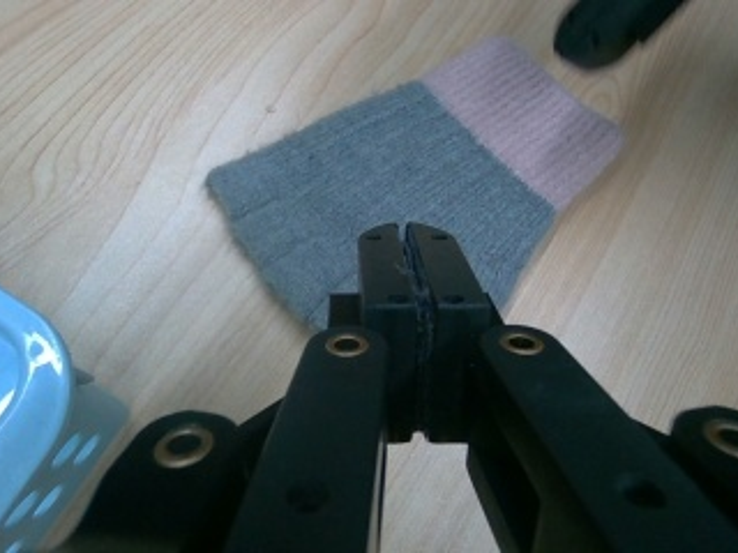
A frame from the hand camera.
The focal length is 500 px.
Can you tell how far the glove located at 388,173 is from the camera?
209 mm
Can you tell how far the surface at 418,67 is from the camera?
234 mm
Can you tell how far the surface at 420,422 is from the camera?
89 mm
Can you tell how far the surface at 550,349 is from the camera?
77 mm
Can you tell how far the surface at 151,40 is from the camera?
215 mm
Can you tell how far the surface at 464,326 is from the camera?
85 mm
